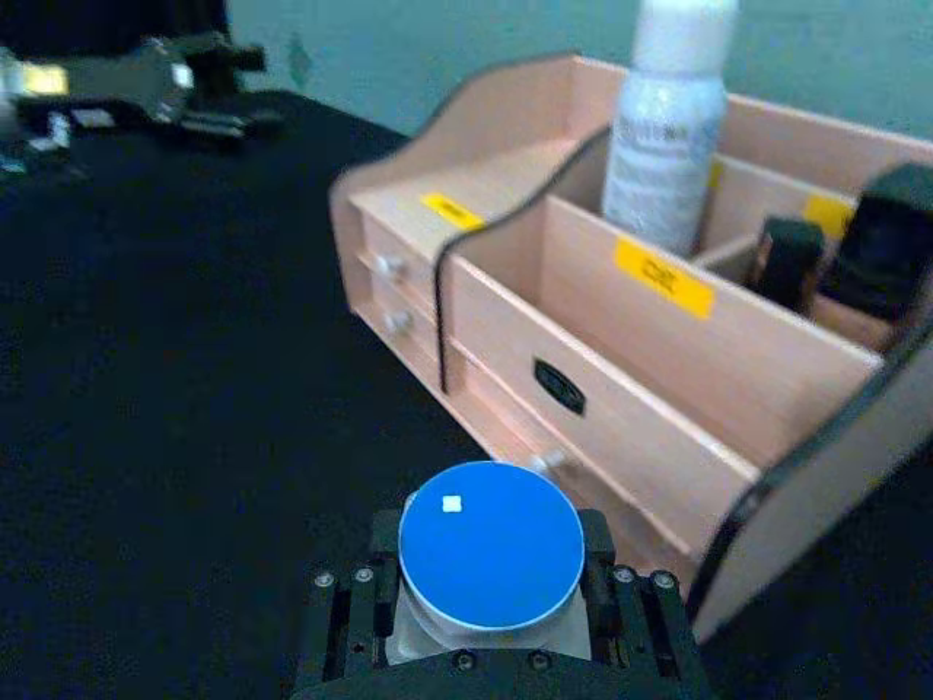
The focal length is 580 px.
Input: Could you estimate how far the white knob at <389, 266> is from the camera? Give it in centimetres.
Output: About 31.7 cm from the camera.
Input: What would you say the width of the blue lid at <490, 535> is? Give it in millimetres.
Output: Around 45 mm, I'd say.
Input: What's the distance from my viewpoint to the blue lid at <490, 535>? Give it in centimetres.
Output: I'd say 14.2 cm.
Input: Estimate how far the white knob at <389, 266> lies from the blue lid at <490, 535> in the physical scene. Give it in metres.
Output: That's roughly 0.203 m.
